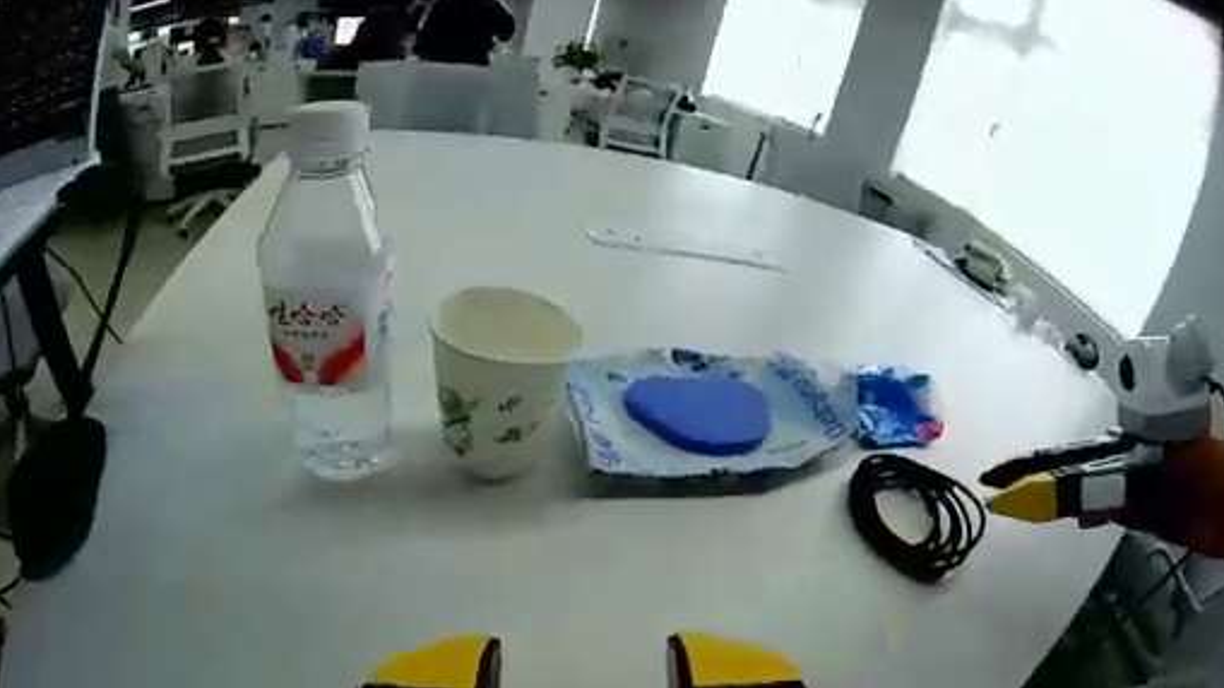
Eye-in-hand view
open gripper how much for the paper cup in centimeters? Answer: approx. 5.8 cm
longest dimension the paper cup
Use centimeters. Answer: approx. 9.5 cm
